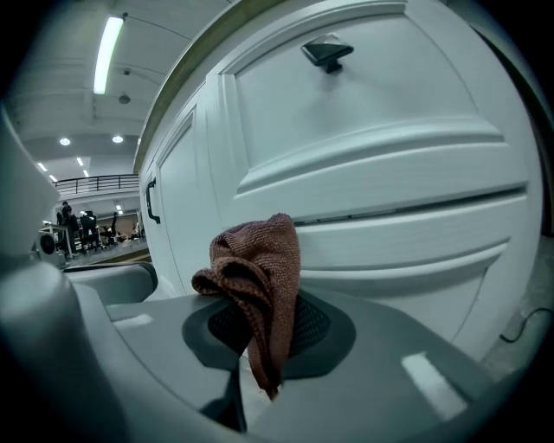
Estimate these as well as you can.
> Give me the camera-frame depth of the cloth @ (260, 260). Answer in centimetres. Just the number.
8.0
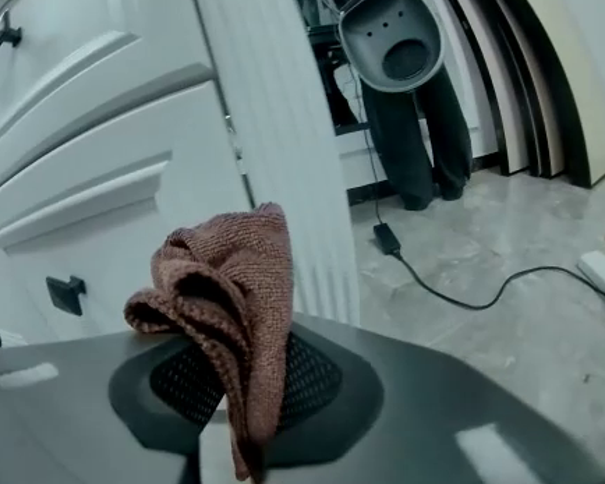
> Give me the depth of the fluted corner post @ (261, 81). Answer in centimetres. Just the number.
7.9
